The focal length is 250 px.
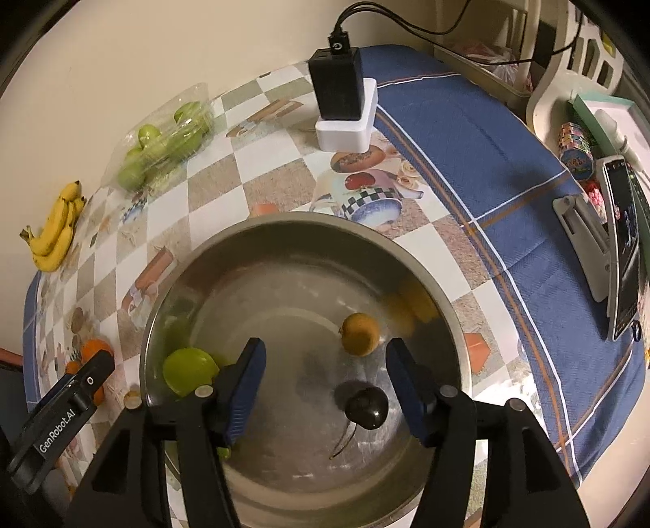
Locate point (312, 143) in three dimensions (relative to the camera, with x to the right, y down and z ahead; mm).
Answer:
(-12, -141, 230)

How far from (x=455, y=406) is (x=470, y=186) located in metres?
0.194

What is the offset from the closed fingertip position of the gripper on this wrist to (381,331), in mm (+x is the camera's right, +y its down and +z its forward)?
(37, -2, 31)

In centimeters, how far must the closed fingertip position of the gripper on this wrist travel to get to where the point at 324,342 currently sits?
3.8

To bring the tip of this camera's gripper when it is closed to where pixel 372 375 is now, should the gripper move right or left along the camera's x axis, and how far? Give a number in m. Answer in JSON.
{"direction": "right", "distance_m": 0.031}

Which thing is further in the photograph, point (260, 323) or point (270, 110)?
point (270, 110)

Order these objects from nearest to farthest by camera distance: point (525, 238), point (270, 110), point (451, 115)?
point (525, 238) → point (451, 115) → point (270, 110)

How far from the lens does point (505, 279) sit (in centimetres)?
15.4

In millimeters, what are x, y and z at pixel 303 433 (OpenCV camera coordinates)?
(-14, 107, 149)

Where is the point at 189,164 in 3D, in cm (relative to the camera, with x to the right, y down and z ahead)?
(-17.1, -14.6, 26.0)

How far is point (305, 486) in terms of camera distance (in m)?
0.135

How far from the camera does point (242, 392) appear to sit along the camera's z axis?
3.16 inches

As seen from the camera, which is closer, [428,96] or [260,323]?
[260,323]

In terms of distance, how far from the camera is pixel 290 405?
0.157m

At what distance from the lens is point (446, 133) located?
20.7cm

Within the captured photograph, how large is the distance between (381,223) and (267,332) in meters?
0.119

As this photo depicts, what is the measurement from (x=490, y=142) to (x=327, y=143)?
0.591 ft

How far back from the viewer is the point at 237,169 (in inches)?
9.35

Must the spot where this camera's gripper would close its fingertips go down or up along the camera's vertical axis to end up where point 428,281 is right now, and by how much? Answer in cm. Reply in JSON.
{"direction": "up", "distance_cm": 3.5}

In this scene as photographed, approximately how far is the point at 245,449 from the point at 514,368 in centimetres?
20.8

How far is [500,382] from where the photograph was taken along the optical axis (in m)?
0.132

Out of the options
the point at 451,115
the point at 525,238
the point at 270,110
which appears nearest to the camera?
the point at 525,238

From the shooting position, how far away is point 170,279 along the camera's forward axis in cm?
17.1

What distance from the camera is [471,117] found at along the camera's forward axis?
0.690ft

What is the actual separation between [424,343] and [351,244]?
79 millimetres

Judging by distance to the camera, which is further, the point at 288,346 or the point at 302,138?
the point at 302,138
